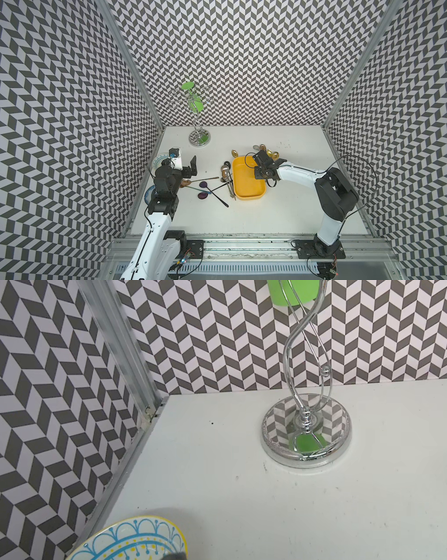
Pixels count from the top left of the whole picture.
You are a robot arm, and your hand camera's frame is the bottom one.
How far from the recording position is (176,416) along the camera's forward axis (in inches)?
23.08

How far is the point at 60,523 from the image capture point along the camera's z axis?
1.579ft

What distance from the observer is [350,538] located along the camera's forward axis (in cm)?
34.1

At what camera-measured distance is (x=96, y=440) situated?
1.792ft

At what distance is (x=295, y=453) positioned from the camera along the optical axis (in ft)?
1.442

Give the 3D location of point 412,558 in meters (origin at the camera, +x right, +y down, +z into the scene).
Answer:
(0.210, 0.149, 0.302)

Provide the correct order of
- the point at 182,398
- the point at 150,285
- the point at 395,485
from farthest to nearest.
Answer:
1. the point at 182,398
2. the point at 150,285
3. the point at 395,485

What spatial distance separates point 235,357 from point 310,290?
0.213 metres

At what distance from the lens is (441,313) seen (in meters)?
0.422

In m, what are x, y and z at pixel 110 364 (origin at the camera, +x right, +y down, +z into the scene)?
(-0.177, -0.090, 0.575)

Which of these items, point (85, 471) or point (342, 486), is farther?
point (85, 471)

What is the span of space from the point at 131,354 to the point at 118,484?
8.05 inches

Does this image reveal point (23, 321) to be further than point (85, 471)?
No

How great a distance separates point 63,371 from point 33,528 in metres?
0.183

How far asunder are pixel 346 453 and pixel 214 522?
0.208 m

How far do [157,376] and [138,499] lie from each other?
9.29 inches

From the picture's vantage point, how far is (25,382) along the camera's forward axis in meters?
0.432

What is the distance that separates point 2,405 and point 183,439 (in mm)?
218

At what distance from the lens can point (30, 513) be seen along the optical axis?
1.445ft

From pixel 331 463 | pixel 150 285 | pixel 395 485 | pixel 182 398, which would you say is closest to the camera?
pixel 395 485

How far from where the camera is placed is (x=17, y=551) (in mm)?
424

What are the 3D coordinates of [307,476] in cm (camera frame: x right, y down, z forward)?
(12.3, 7.8, 42.1)

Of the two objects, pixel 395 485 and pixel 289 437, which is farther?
pixel 289 437
